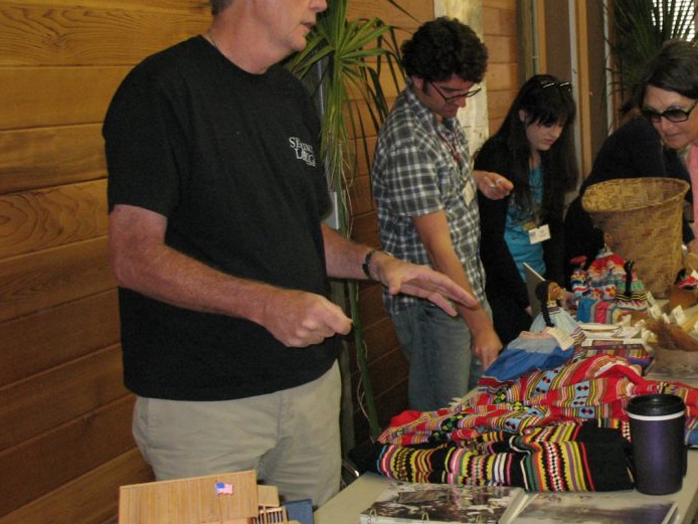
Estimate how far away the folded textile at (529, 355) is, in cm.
240.4
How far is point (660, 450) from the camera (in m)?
1.812
